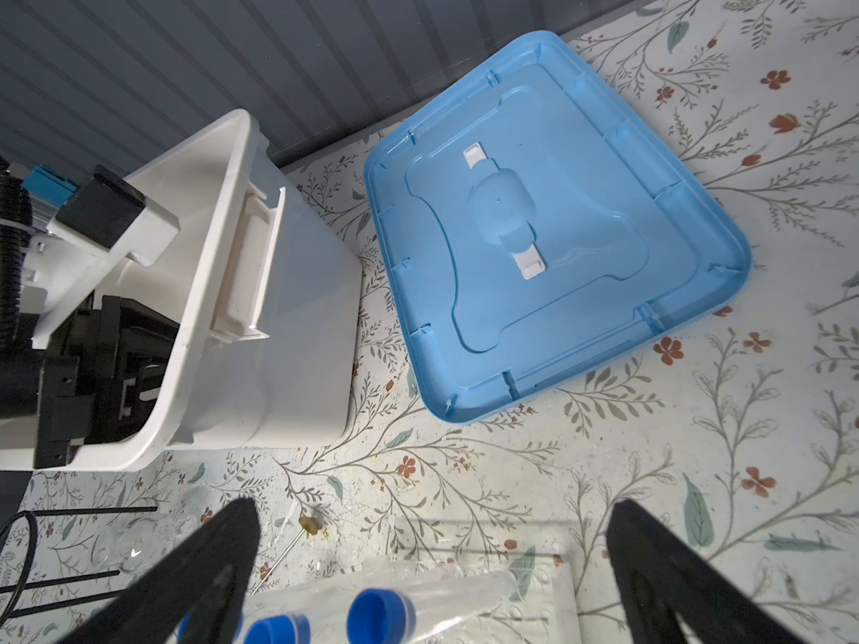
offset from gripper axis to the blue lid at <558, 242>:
Right 11 centimeters / up 0 centimeters
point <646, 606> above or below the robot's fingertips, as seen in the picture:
Below
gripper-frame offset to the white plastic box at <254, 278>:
Left 11 centimeters / up 0 centimeters / forward 16 centimeters
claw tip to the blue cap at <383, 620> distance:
4 centimeters
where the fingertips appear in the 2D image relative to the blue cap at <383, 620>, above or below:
Above
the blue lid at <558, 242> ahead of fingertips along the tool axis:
23 centimeters
